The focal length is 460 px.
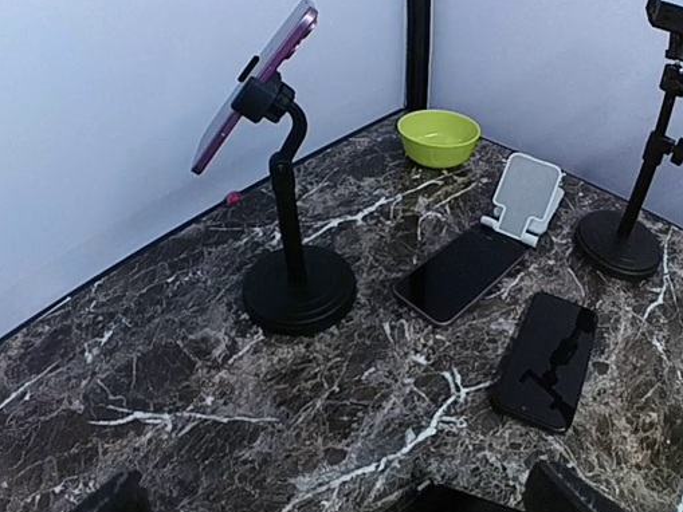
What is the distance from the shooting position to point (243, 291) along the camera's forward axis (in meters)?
0.441

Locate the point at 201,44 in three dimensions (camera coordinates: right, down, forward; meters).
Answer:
(-0.161, -0.245, 0.480)

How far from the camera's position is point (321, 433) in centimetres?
34.1

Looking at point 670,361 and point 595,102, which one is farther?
point 595,102

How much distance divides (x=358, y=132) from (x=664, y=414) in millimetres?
600

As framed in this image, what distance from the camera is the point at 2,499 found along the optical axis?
0.281 meters

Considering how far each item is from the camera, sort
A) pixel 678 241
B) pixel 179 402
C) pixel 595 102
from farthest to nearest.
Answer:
pixel 595 102 → pixel 678 241 → pixel 179 402

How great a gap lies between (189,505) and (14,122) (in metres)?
0.388

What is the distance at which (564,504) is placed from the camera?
2.93 inches

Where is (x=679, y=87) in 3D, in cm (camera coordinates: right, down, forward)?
(32.2, -15.9, 33.6)

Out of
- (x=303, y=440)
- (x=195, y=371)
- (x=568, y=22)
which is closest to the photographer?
(x=303, y=440)

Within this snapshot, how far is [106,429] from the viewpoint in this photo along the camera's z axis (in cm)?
34.2

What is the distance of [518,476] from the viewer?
0.301 meters

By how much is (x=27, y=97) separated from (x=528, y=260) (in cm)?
54.8

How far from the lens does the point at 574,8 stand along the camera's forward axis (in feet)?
1.734

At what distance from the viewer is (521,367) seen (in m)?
0.365

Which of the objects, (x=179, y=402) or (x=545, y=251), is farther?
(x=545, y=251)

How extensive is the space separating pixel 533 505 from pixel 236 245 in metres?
0.460

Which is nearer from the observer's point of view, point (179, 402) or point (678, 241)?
point (179, 402)

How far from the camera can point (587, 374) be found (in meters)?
0.362

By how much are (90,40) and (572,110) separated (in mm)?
650

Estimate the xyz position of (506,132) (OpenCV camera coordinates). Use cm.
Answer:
(28.0, -20.9, 72.8)

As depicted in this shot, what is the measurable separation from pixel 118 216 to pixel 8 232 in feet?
0.445
